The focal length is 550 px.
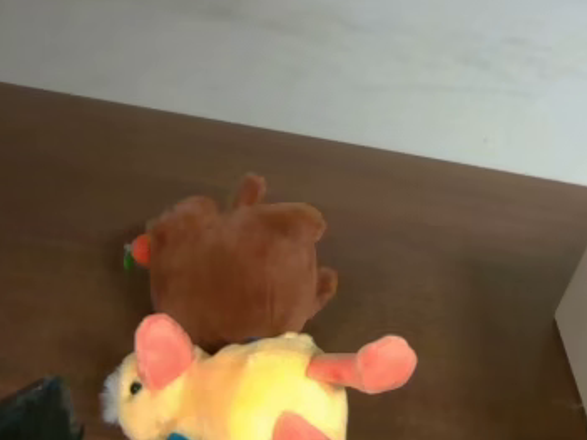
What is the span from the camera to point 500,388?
0.330 metres

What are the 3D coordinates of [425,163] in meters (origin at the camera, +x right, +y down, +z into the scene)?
(0.150, -0.065, 0.604)

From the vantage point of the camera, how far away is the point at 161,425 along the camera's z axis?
0.818 ft

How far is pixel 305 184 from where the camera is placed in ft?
1.718

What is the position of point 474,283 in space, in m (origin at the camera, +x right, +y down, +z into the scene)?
(0.144, 0.050, 0.421)

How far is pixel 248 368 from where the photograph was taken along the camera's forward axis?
0.764 ft

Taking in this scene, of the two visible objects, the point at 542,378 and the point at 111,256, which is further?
the point at 111,256

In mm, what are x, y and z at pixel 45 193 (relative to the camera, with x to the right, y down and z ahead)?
(-200, -22, 459)

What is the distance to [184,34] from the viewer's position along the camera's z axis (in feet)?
1.932

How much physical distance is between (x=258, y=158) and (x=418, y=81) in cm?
19.2

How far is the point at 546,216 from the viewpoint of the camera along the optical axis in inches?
20.83

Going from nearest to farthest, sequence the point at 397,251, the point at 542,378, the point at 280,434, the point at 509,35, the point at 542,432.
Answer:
the point at 280,434, the point at 542,432, the point at 542,378, the point at 397,251, the point at 509,35

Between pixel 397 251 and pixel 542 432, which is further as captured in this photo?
pixel 397 251

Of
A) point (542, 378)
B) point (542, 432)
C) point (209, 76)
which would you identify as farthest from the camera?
point (209, 76)

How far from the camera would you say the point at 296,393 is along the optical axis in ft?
0.743

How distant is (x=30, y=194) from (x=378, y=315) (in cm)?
29.4

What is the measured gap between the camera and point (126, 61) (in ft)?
2.012

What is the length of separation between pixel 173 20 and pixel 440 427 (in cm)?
48.1

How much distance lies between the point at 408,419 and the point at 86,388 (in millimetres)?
177

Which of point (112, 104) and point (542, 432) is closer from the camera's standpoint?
point (542, 432)

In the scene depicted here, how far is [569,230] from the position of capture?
1.679ft

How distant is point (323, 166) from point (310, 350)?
0.339 meters

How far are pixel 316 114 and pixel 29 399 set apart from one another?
0.549m
